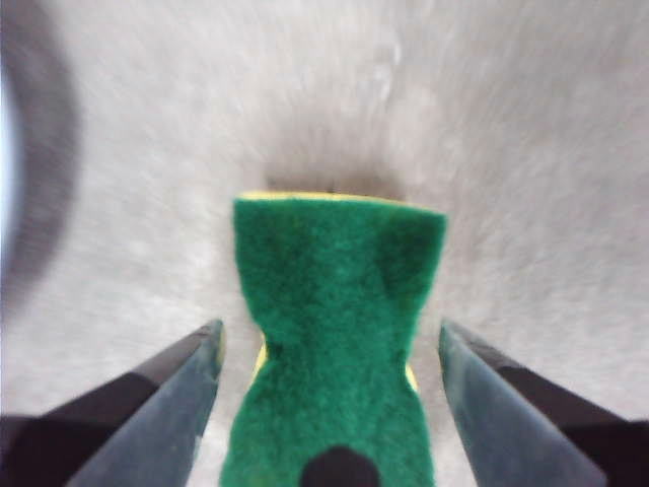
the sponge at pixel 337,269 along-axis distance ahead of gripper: 1.1 cm
